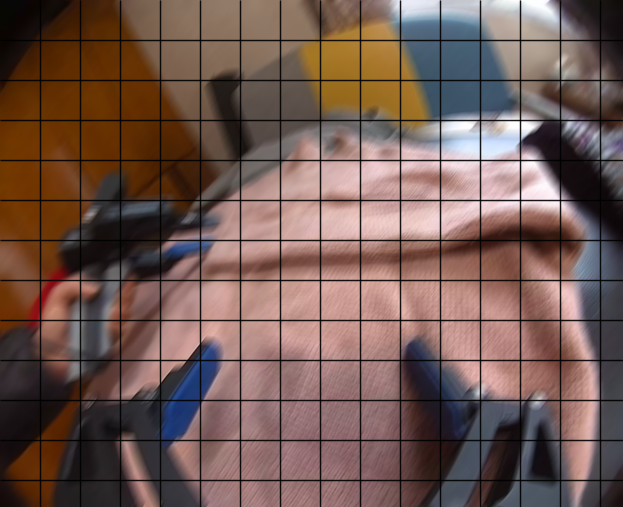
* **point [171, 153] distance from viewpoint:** 1.098 m
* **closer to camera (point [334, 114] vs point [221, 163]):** point [334, 114]
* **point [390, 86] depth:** 0.609 m
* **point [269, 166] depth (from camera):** 0.701 m
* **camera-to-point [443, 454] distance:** 0.068 m
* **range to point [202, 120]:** 1.138 m
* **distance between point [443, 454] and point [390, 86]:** 0.922 m
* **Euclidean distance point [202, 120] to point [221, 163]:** 0.319 m
